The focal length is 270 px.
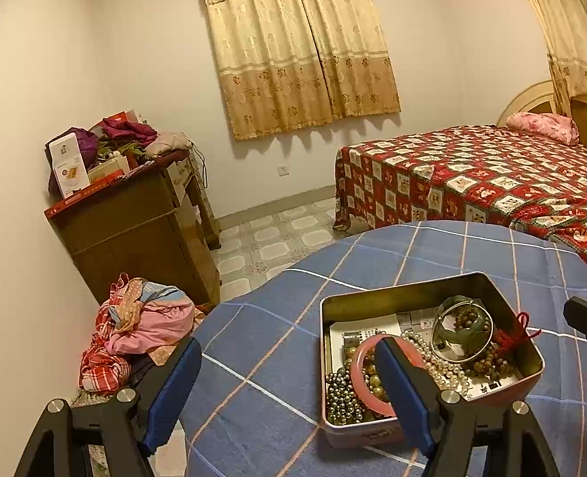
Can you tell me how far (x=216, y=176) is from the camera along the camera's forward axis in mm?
2147

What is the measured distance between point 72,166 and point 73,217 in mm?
223

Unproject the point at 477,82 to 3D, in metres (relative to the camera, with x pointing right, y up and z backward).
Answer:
(1.870, 1.670, -1.953)

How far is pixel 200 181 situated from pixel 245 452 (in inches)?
78.86

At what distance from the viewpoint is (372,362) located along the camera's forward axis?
0.21m

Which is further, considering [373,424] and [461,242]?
[461,242]

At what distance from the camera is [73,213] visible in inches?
34.35

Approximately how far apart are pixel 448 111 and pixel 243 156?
2190 millimetres

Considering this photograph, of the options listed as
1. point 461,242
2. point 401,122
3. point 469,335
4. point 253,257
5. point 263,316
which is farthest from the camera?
point 401,122

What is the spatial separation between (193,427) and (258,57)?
2267mm

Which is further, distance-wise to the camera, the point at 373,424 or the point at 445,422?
the point at 373,424

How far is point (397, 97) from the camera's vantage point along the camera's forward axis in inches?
83.73

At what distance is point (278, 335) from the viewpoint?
0.985 feet

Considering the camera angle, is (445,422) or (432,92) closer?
(445,422)

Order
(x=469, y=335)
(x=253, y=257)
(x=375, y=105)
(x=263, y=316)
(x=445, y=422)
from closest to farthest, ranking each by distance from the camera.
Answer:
(x=445, y=422), (x=469, y=335), (x=263, y=316), (x=253, y=257), (x=375, y=105)

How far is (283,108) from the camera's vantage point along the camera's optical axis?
197.5cm

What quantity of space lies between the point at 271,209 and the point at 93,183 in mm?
1638

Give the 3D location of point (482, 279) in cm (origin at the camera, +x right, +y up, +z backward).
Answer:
(21.8, -4.1, -25.3)

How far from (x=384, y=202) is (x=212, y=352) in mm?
1006

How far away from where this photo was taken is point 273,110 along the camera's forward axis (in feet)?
6.51

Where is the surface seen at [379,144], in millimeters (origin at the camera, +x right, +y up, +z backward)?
(442, 490, -1288)

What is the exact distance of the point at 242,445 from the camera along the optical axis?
18.0 cm

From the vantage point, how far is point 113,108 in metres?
1.65
